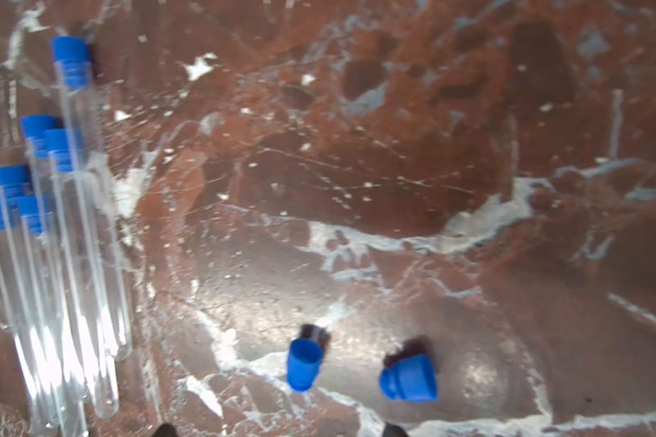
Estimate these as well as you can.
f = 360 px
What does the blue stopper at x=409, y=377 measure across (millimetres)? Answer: 21 millimetres
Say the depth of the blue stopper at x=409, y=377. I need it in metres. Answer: 0.145 metres
